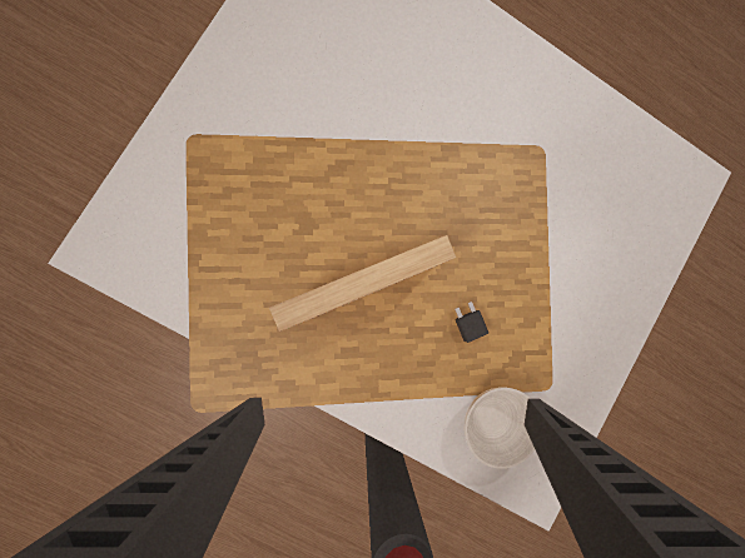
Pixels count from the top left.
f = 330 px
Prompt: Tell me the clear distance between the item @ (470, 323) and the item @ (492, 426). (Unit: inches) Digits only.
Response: 3

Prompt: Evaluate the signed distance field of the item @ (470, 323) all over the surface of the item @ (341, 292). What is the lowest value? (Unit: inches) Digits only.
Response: 3

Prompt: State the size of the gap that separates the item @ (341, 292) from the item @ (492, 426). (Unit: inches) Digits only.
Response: 8

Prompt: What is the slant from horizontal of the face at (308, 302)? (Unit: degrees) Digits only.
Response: 0

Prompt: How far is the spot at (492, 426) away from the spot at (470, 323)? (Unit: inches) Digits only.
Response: 7

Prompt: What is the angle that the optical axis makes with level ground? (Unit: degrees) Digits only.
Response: 85

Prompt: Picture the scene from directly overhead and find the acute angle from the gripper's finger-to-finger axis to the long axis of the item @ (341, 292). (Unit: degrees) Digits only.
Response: 23

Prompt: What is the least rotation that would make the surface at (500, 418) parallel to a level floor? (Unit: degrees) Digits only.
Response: 1

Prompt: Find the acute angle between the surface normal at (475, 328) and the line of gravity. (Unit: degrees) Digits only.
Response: 0

